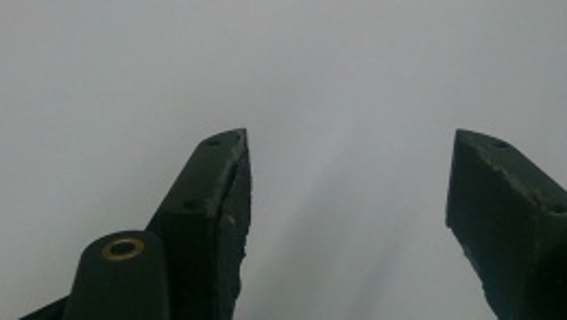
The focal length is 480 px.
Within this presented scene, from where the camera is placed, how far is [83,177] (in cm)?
20.0

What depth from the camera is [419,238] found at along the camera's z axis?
0.619 feet

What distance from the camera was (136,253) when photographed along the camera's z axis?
0.227ft

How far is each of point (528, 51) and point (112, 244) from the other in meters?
0.235

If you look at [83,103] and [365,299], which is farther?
[83,103]

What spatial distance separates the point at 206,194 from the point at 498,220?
0.050 m

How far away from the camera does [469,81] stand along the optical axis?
0.742 ft

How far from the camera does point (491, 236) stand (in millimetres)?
83

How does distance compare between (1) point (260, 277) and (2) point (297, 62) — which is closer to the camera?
(1) point (260, 277)

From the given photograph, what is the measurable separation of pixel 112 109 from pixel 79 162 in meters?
0.028

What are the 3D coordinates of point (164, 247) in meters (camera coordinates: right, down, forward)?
(-0.018, 0.013, 0.075)

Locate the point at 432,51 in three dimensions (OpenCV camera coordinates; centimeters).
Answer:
(7.6, -5.6, 23.5)

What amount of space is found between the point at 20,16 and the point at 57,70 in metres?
0.044

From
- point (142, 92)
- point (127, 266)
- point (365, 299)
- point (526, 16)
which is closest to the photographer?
point (127, 266)

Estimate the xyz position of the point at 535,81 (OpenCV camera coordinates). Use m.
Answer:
(0.126, -0.039, 0.227)

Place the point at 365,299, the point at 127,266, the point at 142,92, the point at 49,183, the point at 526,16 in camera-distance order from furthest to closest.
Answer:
the point at 526,16 → the point at 142,92 → the point at 49,183 → the point at 365,299 → the point at 127,266

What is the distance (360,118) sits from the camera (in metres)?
0.215

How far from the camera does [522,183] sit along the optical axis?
7.7 centimetres

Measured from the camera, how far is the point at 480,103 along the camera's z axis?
8.67 inches

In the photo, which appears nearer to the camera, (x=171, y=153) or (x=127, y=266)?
(x=127, y=266)

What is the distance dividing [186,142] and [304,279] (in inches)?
3.06

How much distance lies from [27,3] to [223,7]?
101mm

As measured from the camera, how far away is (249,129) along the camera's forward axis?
0.212 m
